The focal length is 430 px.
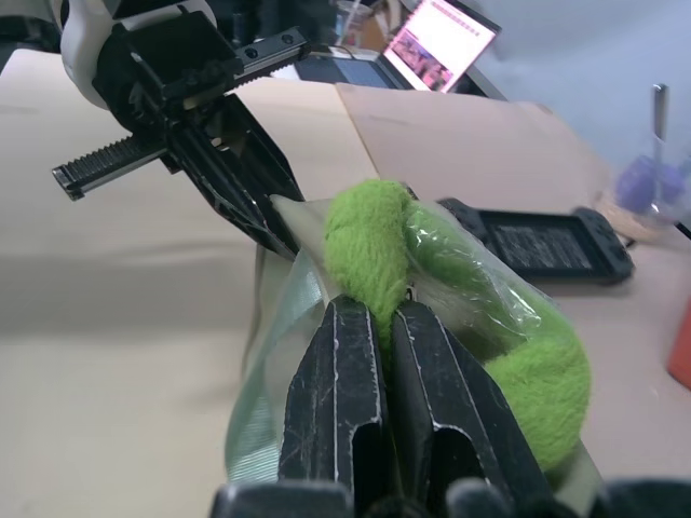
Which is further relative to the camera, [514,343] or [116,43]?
[116,43]

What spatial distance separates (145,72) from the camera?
6.67 inches

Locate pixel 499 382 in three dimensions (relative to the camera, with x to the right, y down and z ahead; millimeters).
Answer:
(34, 27, 92)

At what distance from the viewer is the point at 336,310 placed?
8.1 centimetres

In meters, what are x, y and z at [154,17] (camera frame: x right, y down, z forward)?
(-0.077, -0.100, 0.175)

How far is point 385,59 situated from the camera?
1.145 meters

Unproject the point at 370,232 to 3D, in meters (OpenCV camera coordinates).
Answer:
(0.007, -0.006, 0.096)

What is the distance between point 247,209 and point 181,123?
48mm

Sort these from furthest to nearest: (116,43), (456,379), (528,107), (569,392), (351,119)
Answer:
(528,107) > (351,119) > (116,43) > (569,392) > (456,379)

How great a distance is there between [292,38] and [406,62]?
1.038m

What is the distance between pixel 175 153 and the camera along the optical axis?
195 millimetres

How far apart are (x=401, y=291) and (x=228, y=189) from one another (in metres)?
0.119

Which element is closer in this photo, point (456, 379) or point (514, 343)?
point (456, 379)

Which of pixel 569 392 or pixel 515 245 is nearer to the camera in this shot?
pixel 569 392

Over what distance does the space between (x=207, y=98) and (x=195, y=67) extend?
1.3 cm

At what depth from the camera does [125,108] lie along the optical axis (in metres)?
0.186

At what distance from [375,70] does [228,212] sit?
101.4cm

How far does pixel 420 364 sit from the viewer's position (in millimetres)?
67

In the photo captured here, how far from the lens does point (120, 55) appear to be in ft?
0.564

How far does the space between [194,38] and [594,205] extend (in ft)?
1.753

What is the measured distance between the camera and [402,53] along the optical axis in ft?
3.747

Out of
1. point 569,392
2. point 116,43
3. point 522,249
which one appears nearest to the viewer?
point 569,392

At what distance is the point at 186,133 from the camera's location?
18.6cm
